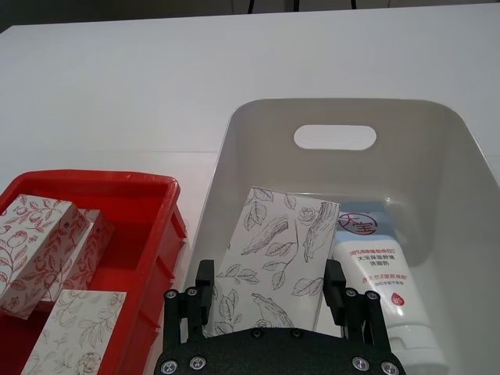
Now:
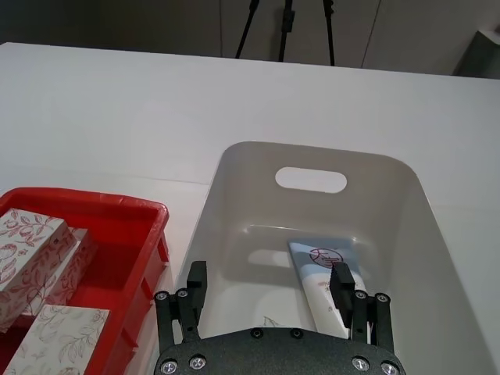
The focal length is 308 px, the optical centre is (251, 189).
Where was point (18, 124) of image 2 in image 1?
[30, 108]
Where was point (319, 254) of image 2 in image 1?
[349, 219]
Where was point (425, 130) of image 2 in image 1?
[467, 70]
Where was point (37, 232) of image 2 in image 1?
[46, 217]
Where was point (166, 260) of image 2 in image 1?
[184, 236]
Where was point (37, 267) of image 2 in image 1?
[49, 253]
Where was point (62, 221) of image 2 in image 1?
[70, 204]
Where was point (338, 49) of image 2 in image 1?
out of view
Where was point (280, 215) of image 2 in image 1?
[303, 179]
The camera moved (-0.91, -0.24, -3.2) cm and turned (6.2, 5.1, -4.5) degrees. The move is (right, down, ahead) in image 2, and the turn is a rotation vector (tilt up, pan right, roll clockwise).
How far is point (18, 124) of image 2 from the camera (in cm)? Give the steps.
Match in image 1: (30, 108)
Lens distortion: small
Without the rotation = (30, 108) rotated by (-6.2, -5.1, 4.5) degrees = (-1, 120)
Shift in x = -1 - 18 = -19 px
Pixels from centre = -1 - 251 = -252 px
Depth = (focal length * move right - pixels from centre * move ahead) / shift = (308 * (-0.91) - (-252) * (-3.2)) / (-19) = (-280.28 - 806.4) / (-19) = -1086.68 / (-19) = 57.2 cm
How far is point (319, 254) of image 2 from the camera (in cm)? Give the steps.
Match in image 1: (349, 219)
Lens distortion: small
Without the rotation = (349, 219) rotated by (-6.2, -5.1, 4.5) degrees = (317, 259)
Shift in y = 259 - 254 = 5 px, too small to triangulate
Estimated depth ≈ 35.1 cm
